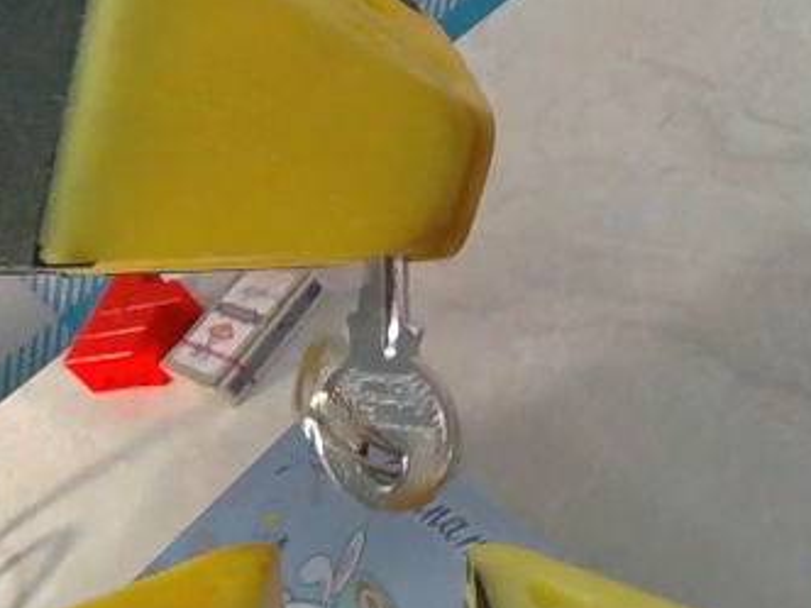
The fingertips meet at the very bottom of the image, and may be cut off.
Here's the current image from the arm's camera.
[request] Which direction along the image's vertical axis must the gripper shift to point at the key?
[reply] Up
